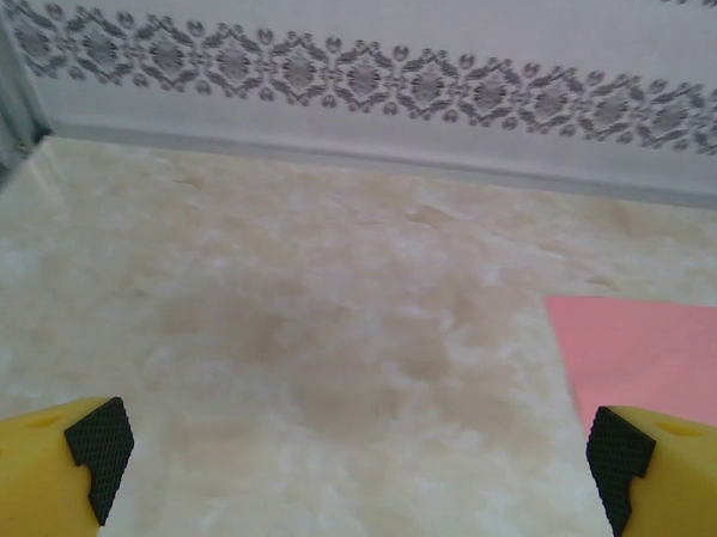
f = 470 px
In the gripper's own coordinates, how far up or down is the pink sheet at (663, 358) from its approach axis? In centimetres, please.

Down 15.3 cm.

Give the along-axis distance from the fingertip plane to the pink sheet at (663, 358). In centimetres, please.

21.4 cm.

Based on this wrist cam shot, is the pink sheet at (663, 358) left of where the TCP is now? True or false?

False.

